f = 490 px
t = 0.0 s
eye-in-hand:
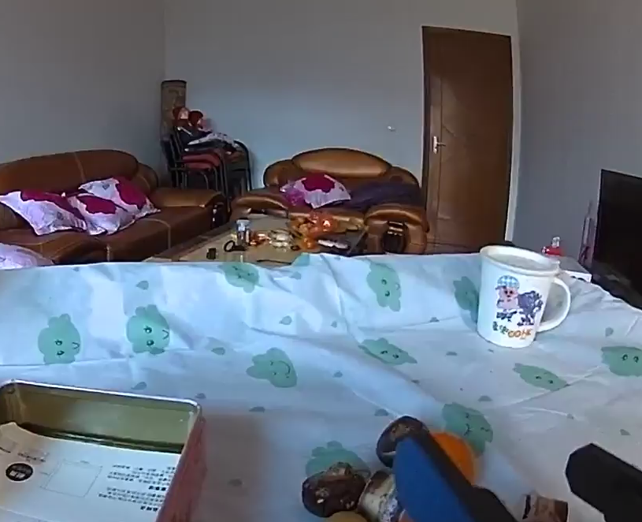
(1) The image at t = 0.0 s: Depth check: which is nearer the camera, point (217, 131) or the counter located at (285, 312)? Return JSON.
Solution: {"result": "counter located at (285, 312)"}
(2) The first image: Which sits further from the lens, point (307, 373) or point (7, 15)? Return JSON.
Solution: {"result": "point (7, 15)"}
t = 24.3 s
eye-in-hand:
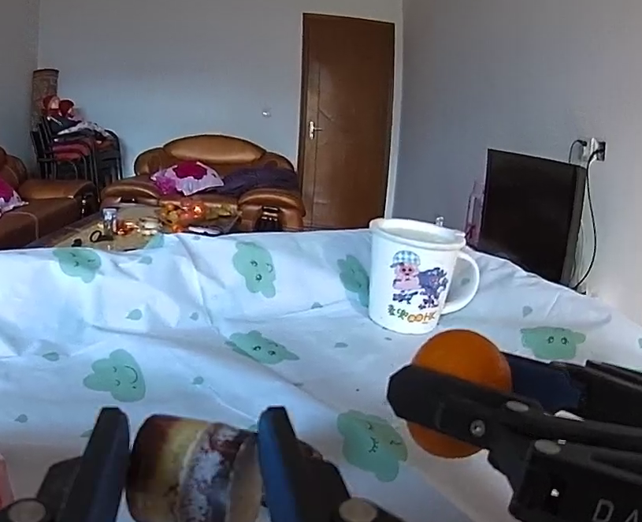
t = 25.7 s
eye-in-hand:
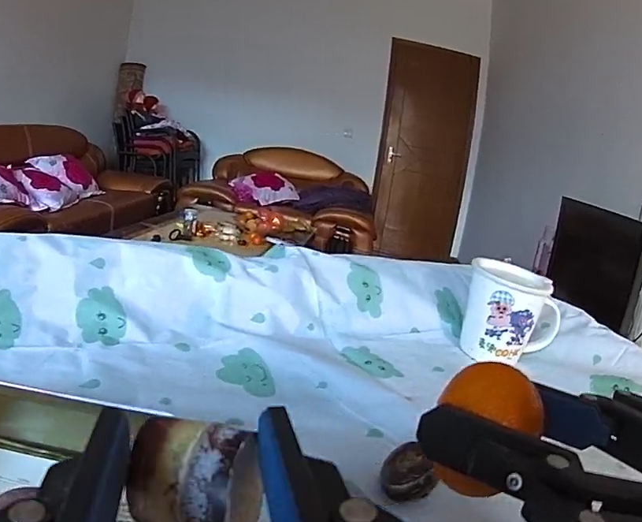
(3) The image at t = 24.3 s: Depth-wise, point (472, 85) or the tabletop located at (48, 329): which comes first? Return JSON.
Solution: {"result": "tabletop located at (48, 329)"}
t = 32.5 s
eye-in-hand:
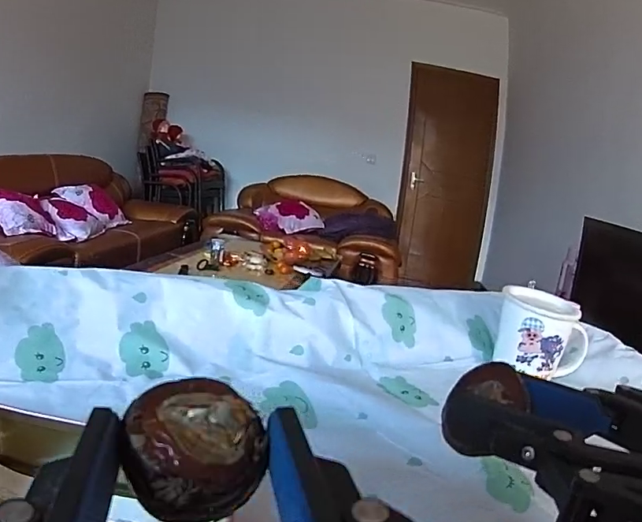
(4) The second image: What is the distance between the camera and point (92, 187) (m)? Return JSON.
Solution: {"result_m": 3.45}
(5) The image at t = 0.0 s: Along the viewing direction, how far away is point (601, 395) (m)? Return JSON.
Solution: {"result_m": 0.42}
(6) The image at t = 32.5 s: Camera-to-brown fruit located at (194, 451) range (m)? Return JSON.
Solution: {"result_m": 0.10}
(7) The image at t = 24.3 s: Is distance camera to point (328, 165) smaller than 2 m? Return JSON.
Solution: {"result": false}
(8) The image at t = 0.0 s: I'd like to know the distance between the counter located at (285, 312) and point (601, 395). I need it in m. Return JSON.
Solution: {"result_m": 0.36}
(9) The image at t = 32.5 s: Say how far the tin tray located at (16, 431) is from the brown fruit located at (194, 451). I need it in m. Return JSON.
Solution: {"result_m": 0.19}
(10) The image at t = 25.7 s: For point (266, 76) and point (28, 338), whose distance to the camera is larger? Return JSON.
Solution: {"result": "point (266, 76)"}
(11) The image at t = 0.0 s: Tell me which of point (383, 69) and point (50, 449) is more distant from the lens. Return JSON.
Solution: {"result": "point (383, 69)"}
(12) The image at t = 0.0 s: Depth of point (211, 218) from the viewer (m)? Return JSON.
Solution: {"result_m": 3.63}
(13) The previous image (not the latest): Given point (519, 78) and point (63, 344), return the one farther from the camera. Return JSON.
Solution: {"result": "point (519, 78)"}
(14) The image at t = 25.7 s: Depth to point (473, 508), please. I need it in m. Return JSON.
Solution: {"result_m": 0.26}
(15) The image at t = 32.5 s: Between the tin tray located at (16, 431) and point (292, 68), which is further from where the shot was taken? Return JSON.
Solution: {"result": "point (292, 68)"}
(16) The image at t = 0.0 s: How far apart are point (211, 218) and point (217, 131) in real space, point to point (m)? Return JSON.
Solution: {"result_m": 1.44}
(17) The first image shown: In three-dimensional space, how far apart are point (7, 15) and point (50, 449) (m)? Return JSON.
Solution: {"result_m": 3.37}
